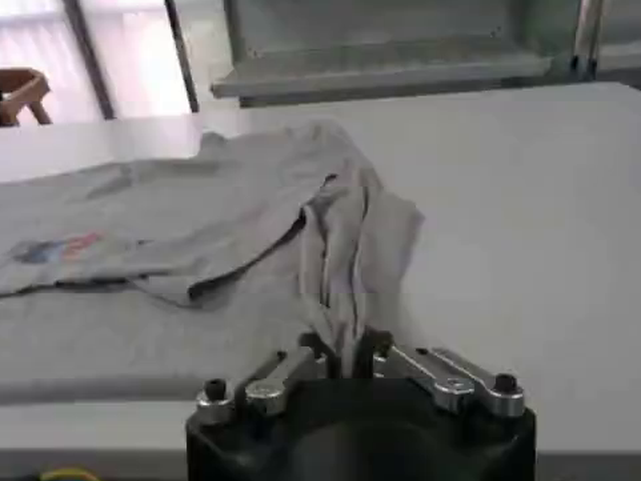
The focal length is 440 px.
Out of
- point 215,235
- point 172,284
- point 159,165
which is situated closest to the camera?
point 172,284

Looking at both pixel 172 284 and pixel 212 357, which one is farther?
pixel 172 284

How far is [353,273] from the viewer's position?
0.276m

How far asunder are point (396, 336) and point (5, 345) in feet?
0.758

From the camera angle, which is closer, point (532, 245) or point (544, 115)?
point (532, 245)

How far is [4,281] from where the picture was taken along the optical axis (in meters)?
0.325

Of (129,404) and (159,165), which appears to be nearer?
(129,404)

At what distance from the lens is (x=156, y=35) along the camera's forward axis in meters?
1.746

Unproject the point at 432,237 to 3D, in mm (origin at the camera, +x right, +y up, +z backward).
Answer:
(83, 2, -324)

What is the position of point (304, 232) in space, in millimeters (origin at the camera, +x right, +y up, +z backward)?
(-11, 6, -318)

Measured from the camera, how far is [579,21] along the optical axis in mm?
974

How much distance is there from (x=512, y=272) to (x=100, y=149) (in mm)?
543

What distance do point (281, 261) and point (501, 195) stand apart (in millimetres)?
200

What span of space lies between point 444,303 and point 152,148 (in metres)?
0.463

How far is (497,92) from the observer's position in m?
0.648

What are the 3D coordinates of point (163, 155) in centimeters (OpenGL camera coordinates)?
(-19.5, 10.6, -55.7)

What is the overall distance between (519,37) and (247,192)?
1.311m

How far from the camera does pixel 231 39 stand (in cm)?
150.7

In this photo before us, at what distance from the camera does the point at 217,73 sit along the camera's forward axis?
5.292ft

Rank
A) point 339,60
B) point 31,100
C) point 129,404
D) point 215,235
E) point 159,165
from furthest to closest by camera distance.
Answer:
1. point 31,100
2. point 339,60
3. point 159,165
4. point 215,235
5. point 129,404

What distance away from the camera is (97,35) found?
1.786 m

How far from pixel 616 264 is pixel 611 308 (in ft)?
0.153

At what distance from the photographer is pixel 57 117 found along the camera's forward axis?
6.588 feet
